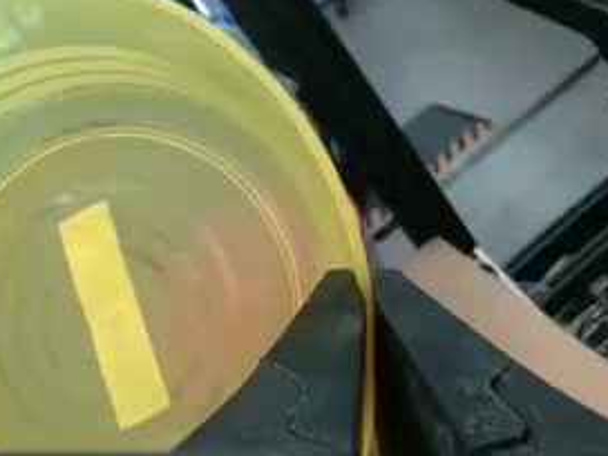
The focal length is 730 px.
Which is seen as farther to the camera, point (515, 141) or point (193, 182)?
point (515, 141)

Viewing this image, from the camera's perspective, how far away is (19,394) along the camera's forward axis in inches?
5.80

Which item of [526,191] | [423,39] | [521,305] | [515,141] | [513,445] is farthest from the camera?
[423,39]

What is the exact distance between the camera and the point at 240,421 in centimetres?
6.4

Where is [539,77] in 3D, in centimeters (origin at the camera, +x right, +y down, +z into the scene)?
(82.0, -52.6, 249.7)

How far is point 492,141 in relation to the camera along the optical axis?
2.351 metres

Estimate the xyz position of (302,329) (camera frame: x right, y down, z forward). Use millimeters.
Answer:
(0, 12, 85)

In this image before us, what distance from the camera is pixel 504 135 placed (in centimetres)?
233.7

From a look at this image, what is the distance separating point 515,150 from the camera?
2232 millimetres

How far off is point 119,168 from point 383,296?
0.070 m

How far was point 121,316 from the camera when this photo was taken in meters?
0.146

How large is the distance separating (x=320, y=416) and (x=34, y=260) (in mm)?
101

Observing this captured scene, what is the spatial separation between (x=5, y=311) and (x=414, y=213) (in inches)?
16.13

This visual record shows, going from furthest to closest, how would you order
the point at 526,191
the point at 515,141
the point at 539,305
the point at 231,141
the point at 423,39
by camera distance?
the point at 423,39
the point at 515,141
the point at 526,191
the point at 539,305
the point at 231,141

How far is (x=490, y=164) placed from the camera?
225.4cm

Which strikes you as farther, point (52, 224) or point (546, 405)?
point (52, 224)

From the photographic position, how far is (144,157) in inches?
5.63

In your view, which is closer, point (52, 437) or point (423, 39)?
point (52, 437)

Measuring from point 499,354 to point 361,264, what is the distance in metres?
0.032

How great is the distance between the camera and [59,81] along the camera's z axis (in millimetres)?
139

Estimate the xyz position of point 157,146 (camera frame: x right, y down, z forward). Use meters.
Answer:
(-0.029, -0.016, 0.142)

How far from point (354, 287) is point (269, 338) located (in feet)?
0.150

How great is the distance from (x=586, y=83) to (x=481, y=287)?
2.043 metres
